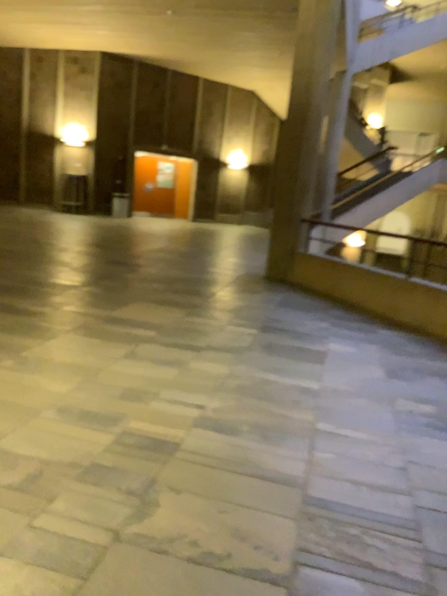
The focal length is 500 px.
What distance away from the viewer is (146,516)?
179 centimetres

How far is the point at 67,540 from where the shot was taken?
64.8 inches

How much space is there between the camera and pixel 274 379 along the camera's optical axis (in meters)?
3.21

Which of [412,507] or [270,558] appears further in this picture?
[412,507]

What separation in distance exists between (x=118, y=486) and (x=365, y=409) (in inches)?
61.1

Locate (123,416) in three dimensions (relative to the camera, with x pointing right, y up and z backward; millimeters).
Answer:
(-502, -634, -2533)

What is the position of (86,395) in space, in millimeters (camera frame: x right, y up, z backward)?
(-746, -570, -2736)

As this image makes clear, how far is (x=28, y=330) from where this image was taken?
12.3ft

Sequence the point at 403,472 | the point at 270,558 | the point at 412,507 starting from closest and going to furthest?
the point at 270,558 → the point at 412,507 → the point at 403,472

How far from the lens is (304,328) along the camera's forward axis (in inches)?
176

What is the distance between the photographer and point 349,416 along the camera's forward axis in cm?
278

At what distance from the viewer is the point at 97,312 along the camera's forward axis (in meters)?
4.38

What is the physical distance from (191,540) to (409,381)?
225cm

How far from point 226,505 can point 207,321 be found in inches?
100

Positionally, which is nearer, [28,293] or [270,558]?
[270,558]

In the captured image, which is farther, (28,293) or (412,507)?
(28,293)

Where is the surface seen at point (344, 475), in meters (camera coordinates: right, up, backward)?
(0.53, -0.80, -2.19)

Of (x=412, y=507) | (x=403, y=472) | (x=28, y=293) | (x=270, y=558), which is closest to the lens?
(x=270, y=558)

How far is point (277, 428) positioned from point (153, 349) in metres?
1.31

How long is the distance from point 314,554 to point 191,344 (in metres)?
2.18

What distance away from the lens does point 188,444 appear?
7.61ft

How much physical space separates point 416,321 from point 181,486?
3.70m

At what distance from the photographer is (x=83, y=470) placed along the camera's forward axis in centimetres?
204
